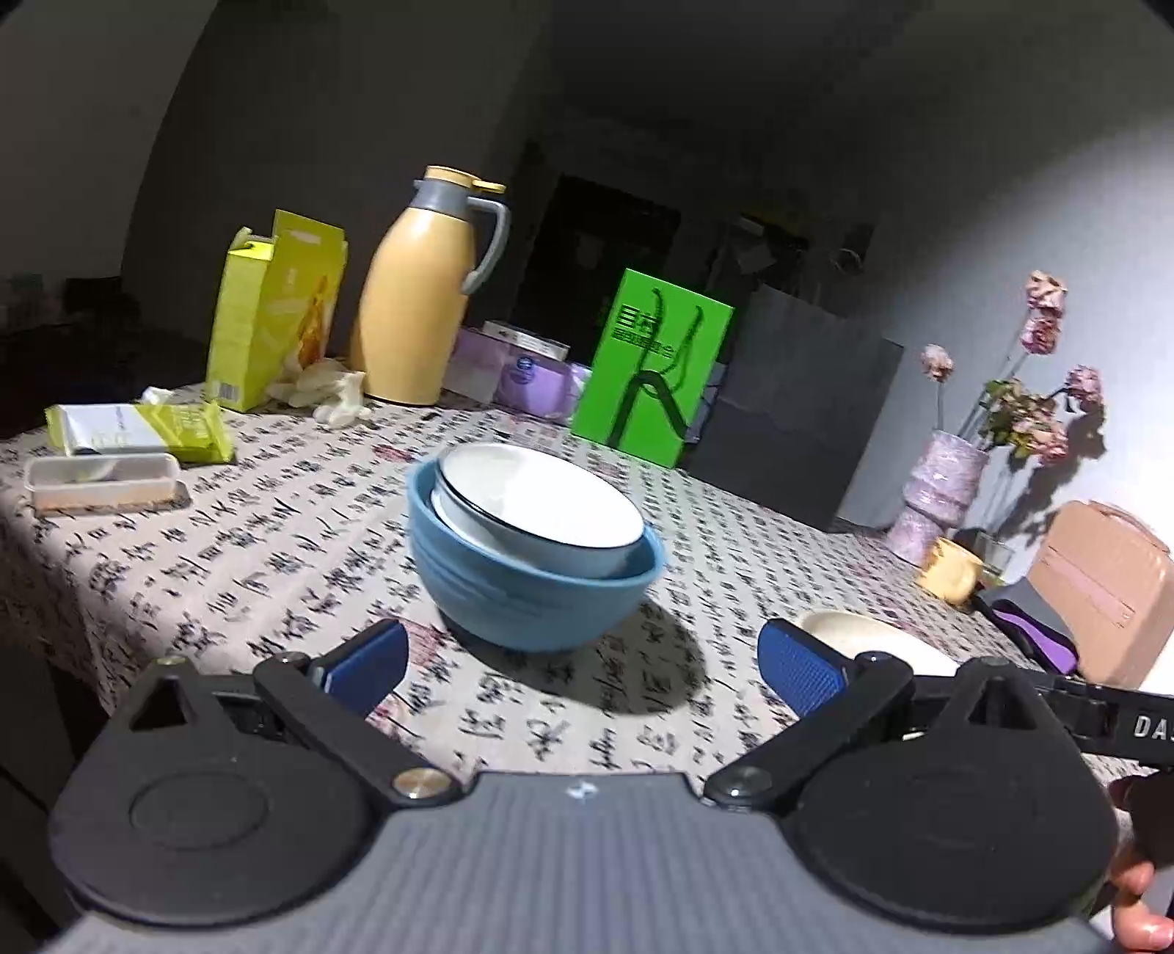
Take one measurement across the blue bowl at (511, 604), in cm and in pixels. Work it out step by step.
True span: about 12.4 cm
Edge pixels: (408, 534), (638, 605)
Span in pixels = sqrt((638 - 408)^2 + (605 - 534)^2) = 241 px
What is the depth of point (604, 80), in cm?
327.3
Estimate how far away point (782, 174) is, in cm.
354.7
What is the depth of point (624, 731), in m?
0.266
